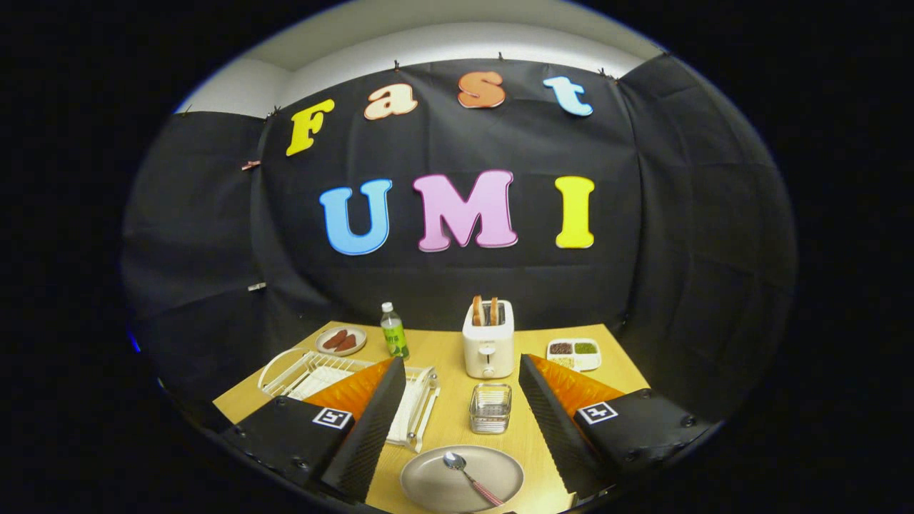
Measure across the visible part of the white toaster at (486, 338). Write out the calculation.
True size: about 11.4 cm
Endpoints: (463, 339), (513, 338)
Apparent size = sqrt((513 - 463)^2 + (339 - 338)^2) = 50 px
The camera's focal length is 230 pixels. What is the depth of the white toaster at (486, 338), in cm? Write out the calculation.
Distance = focal length * true size / apparent size = 230 * 11.4 / 50 = 52.4 cm
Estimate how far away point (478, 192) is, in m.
0.78
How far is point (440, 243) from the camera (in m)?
0.82
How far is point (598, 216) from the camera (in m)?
0.77
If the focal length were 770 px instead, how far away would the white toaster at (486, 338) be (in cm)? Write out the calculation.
Distance = focal length * true size / apparent size = 770 * 11.4 / 50 = 175.6 cm
